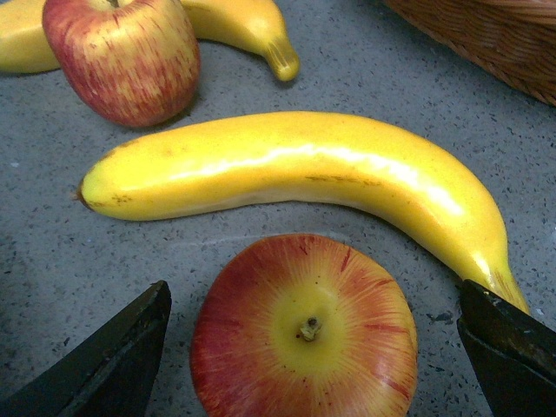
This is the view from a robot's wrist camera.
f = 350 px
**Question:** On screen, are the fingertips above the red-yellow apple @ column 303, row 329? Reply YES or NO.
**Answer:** YES.

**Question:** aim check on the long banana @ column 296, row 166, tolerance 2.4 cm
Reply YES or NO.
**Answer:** YES.

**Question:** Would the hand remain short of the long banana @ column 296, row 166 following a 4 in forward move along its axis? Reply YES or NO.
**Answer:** NO.

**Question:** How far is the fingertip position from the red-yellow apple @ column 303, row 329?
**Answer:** Around 0.6 in to the red-yellow apple @ column 303, row 329.

